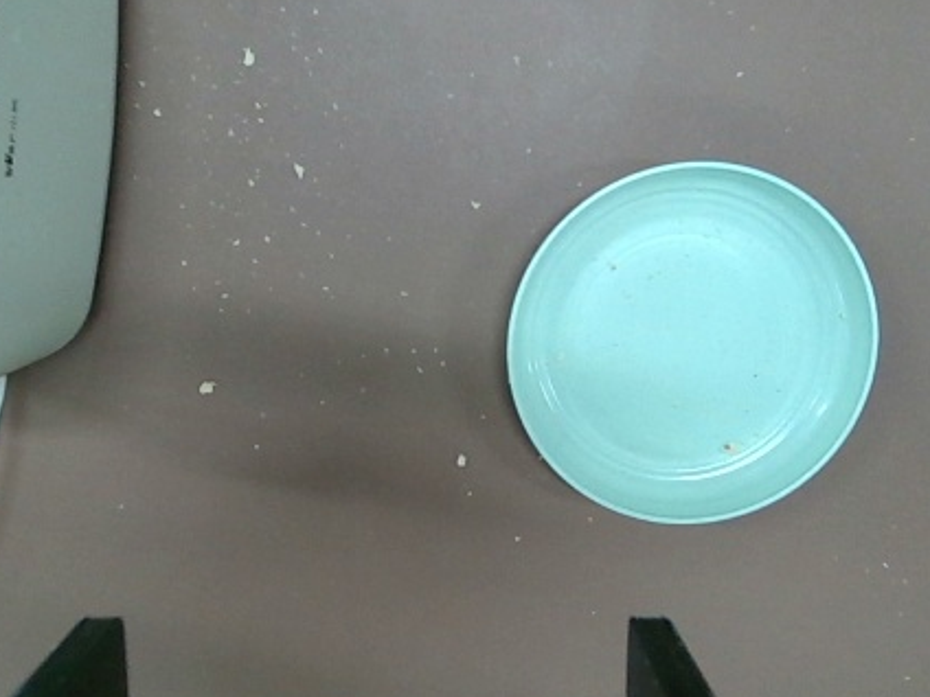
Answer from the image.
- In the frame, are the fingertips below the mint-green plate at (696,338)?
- Yes.
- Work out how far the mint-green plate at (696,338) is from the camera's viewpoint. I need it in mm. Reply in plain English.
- 474 millimetres.
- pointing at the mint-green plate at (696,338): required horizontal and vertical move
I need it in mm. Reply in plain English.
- 157 millimetres to the right and 21 millimetres up, roughly.
